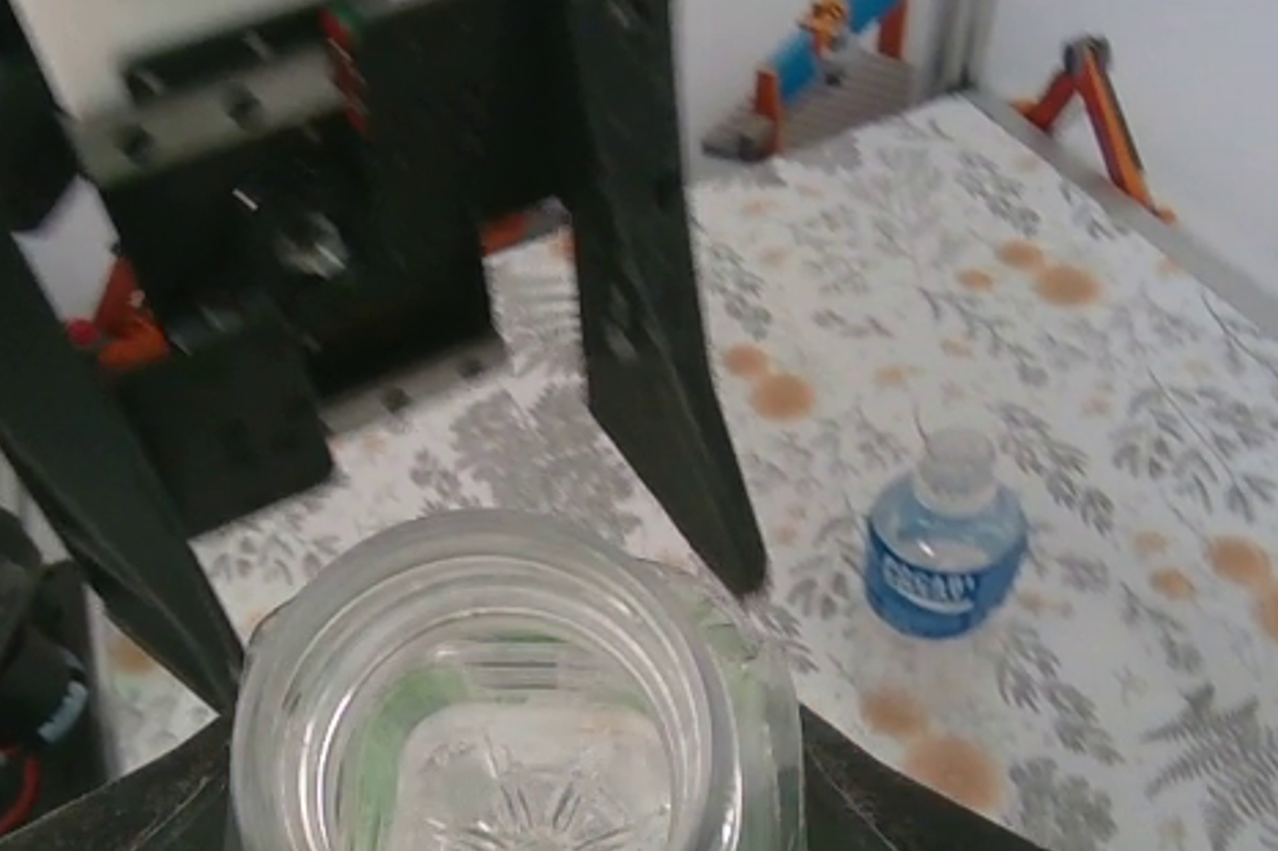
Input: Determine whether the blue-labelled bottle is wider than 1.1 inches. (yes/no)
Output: Yes
